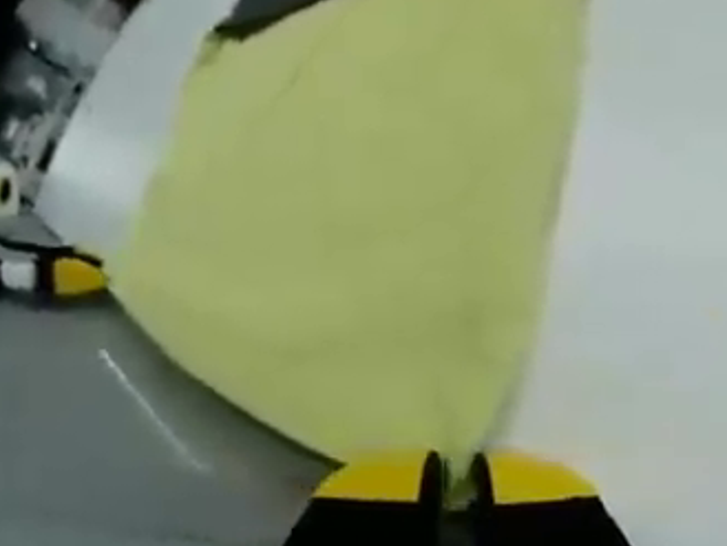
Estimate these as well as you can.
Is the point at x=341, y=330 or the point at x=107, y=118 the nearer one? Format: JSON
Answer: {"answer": "point at x=341, y=330"}
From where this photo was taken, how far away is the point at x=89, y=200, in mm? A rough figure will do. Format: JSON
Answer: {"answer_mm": 584}
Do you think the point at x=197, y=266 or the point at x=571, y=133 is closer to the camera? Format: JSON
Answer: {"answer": "point at x=571, y=133"}
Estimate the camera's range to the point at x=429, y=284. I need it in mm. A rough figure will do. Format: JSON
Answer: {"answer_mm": 147}
